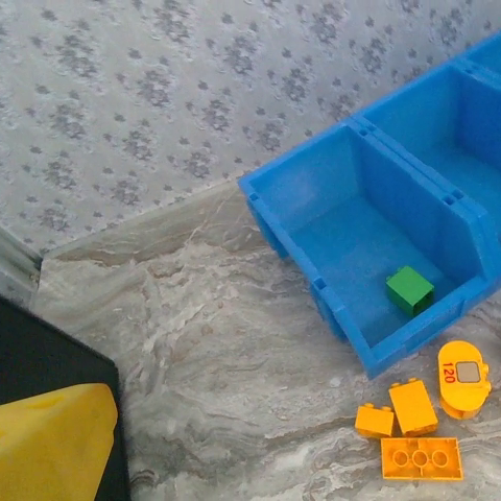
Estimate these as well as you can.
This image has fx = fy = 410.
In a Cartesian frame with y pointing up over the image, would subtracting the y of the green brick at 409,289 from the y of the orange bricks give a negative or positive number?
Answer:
Negative
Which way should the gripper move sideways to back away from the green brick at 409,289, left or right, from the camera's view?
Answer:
Left
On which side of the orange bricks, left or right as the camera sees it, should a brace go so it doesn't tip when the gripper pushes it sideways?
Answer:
Right
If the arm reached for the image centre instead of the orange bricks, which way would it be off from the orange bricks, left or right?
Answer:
Left
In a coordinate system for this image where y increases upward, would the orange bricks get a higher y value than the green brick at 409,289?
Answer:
No
